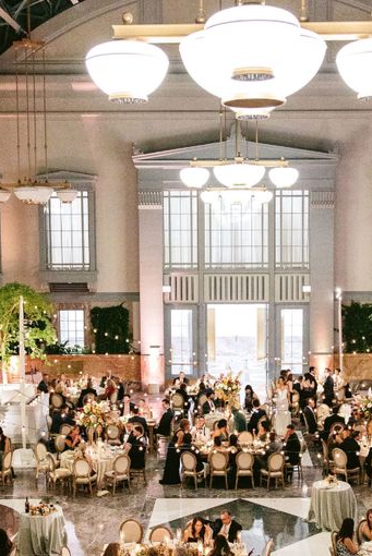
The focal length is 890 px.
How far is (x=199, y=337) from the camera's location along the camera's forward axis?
2544 cm

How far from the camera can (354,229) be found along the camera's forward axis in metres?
25.5

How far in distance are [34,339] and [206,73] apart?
749 inches

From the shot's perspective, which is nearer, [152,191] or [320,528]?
[320,528]

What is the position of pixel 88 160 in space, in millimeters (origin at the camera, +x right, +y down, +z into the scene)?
(-2777, -3365, 25791)

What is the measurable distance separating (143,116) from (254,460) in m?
12.7

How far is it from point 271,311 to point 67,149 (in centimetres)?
750

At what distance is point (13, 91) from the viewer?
25422mm

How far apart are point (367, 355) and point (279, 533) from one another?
1194cm

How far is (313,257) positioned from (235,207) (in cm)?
267

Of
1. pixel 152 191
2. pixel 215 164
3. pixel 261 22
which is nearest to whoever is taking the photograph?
pixel 261 22

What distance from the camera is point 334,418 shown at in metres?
17.1

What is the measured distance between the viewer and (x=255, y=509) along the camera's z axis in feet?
47.3

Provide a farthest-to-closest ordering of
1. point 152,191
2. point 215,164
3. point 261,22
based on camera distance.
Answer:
1. point 152,191
2. point 215,164
3. point 261,22

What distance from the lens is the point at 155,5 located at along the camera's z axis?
25.2 m

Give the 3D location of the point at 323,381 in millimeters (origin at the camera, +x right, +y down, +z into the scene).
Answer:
(3686, 2763, 23519)

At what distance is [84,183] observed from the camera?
25.8 meters

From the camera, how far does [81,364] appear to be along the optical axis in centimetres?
2504

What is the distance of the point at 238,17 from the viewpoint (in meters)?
2.89

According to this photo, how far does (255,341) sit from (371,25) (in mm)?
26266

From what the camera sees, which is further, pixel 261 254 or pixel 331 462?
pixel 261 254

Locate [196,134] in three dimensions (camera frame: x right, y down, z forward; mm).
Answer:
(323, -4070, 25339)

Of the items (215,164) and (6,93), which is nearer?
(215,164)
